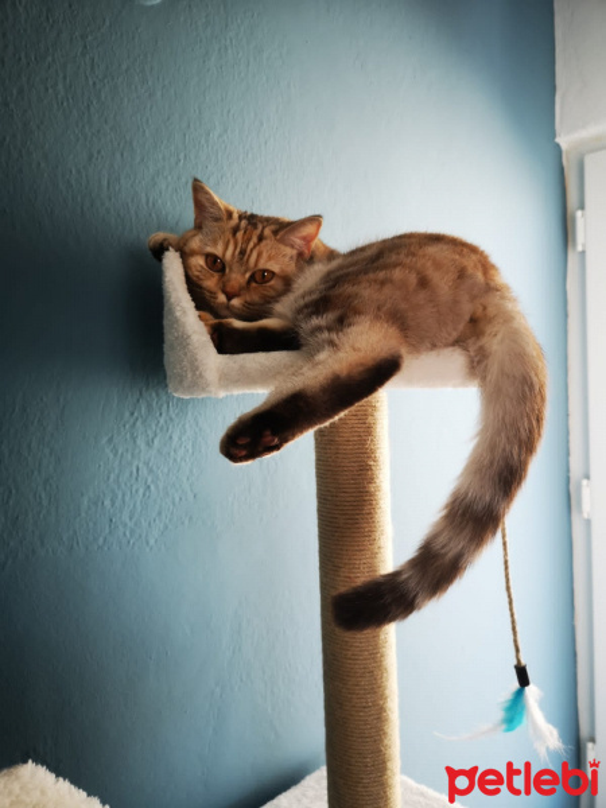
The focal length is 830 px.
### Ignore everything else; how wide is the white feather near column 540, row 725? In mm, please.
22 mm.

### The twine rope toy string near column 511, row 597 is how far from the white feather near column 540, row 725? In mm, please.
144 mm.

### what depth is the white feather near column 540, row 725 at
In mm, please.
810 mm.

